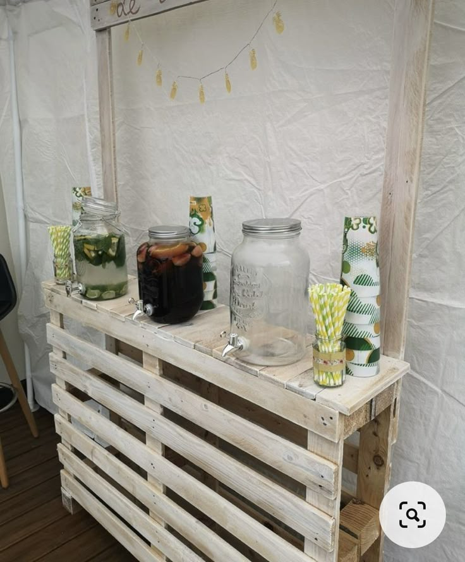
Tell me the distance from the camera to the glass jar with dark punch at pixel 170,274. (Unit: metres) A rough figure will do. 1.9
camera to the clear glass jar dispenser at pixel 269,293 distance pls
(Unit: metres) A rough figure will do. 1.8
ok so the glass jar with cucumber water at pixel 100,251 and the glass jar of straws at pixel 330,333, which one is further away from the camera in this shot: glass jar with cucumber water
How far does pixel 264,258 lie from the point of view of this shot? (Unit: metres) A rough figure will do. 1.7
